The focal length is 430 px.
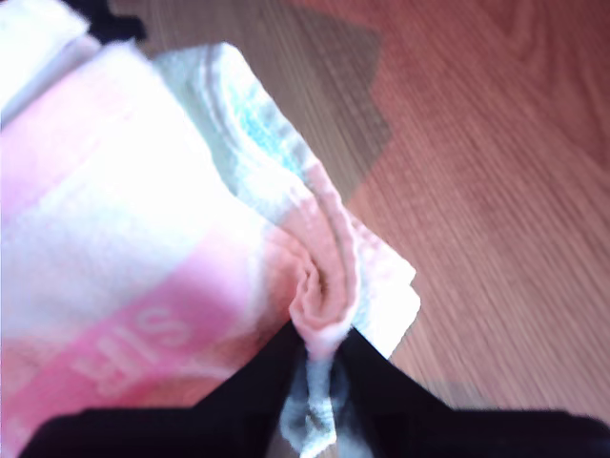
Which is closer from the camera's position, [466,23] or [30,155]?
[30,155]

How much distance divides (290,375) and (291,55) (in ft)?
0.463

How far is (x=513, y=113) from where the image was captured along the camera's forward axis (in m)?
0.187

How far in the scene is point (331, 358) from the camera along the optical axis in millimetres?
110

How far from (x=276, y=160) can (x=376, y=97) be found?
6.0 cm

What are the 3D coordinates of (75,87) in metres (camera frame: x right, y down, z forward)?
(-0.056, -0.034, 0.102)

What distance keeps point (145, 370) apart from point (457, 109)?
0.156m

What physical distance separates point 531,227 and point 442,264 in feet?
0.134

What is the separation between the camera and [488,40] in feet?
0.648

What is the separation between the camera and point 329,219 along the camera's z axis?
14.3 centimetres

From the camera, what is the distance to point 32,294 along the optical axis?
0.109 m

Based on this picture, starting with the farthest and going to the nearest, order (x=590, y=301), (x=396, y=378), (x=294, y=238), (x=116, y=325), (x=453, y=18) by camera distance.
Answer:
(x=453, y=18)
(x=590, y=301)
(x=294, y=238)
(x=116, y=325)
(x=396, y=378)

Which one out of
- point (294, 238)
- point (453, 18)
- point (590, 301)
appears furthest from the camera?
point (453, 18)

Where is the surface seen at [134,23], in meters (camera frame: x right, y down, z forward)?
(-0.074, -0.087, 0.182)

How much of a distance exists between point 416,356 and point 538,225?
0.073 m

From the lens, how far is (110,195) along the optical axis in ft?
0.365

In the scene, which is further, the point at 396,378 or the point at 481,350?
the point at 481,350

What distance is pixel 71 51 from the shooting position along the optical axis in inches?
4.01

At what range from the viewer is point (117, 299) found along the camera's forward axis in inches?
4.54

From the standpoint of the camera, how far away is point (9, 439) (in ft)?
0.388

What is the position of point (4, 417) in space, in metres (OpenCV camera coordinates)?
(-0.085, 0.051, 0.118)

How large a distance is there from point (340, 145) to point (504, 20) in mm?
105
